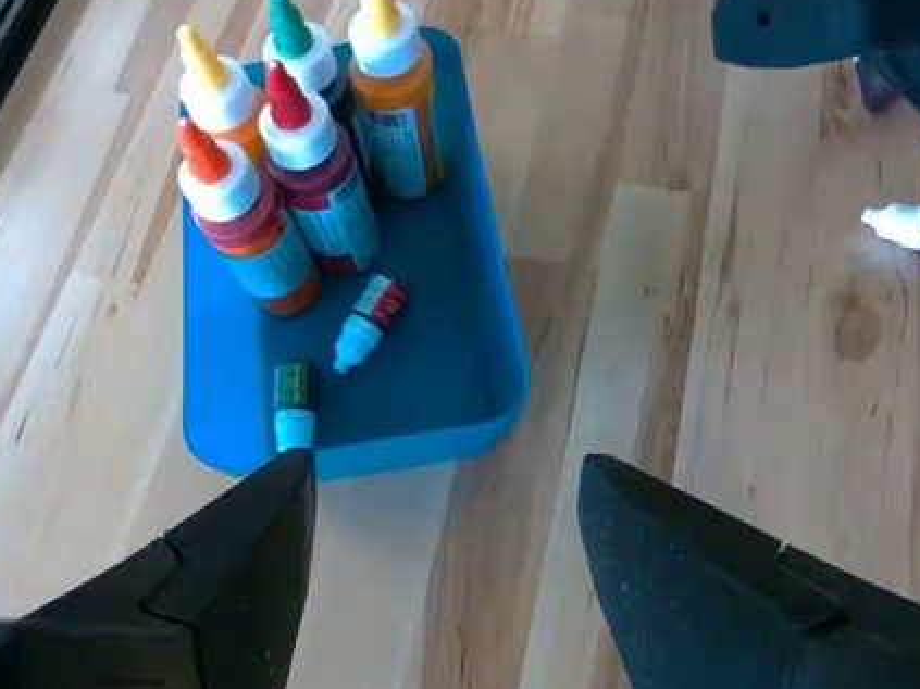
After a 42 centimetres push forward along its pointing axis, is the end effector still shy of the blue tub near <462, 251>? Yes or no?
No

